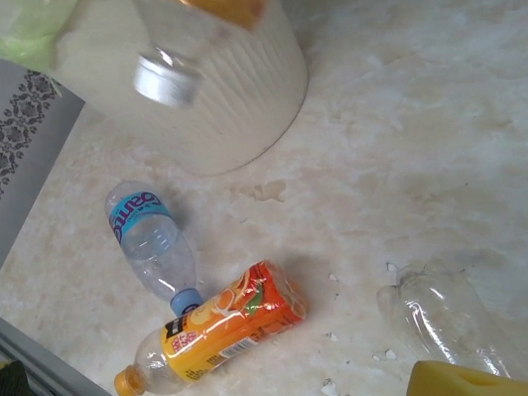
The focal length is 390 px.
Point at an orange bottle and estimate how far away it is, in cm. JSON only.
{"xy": [260, 306], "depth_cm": 32.3}
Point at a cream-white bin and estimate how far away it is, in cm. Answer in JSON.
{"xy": [251, 94], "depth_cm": 39.9}
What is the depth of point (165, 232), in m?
0.432
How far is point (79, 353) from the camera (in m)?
0.509
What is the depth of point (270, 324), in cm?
32.5
